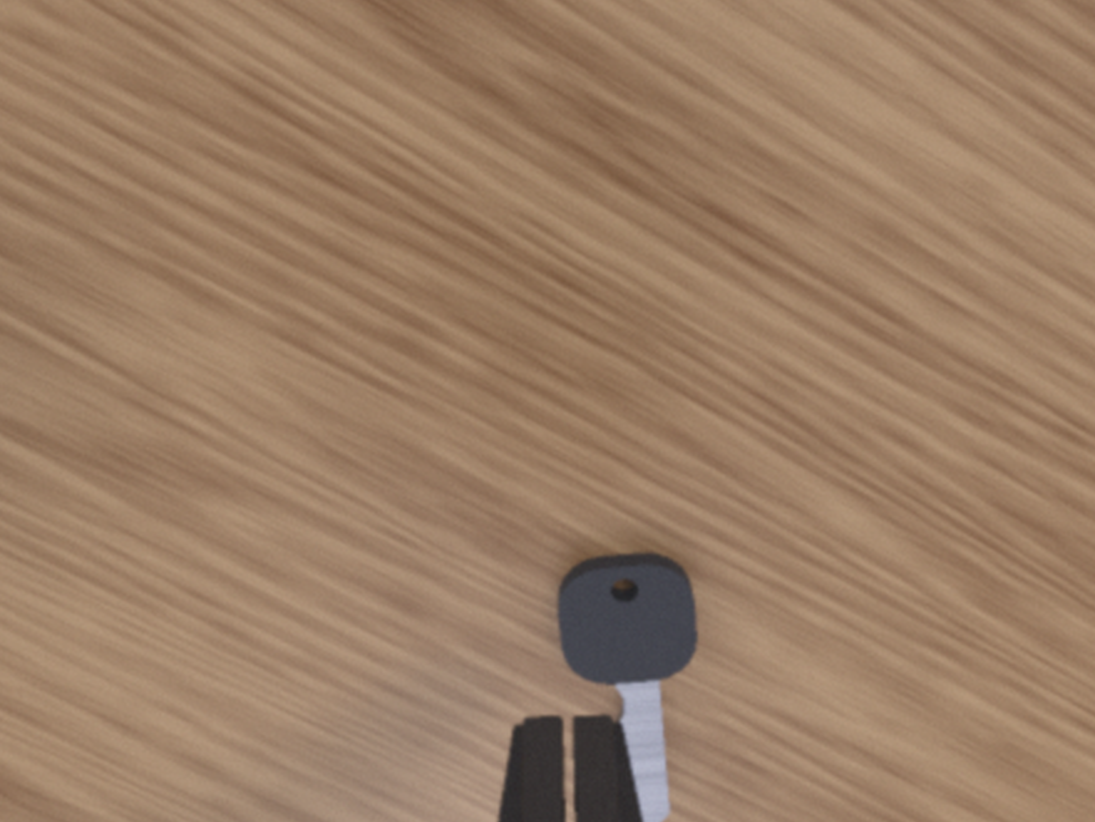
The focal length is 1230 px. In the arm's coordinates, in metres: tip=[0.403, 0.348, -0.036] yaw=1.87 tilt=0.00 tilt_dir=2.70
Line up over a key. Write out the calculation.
Key: pixel (631, 649)
Where the gripper would land: (564, 611)
Error right in the image ≈ 0.010 m
Error up in the image ≈ -0.006 m
Image right, in the arm's axes = (cos(yaw), sin(yaw)) = (cos(1.87), sin(1.87)) = (-0.295, 0.956)
Image up, in the arm's axes = (-sin(yaw), cos(yaw)) = (-0.956, -0.295)
Move = error right × image right + error up × image up = 0.010 × (-0.295, 0.956) + (-0.006) × (-0.956, -0.295) = (0.003, 0.011) m
Target = tip + move = (0.403, 0.348) + (0.003, 0.011) = (0.406, 0.359) m
Length of the move = √(0.003² + 0.011²) = 0.011 m
Lined up already (within 0.02 m)? 0.011 < 0.02, so yes
